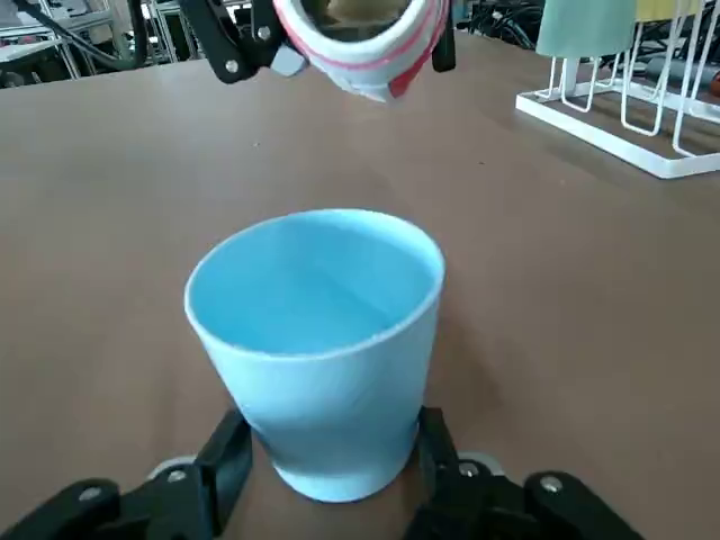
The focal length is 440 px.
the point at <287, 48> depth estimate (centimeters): 22.2
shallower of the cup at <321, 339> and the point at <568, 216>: cup at <321, 339>
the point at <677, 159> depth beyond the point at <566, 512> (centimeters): 23.9
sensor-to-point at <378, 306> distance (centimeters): 16.8
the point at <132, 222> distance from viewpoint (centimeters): 36.1
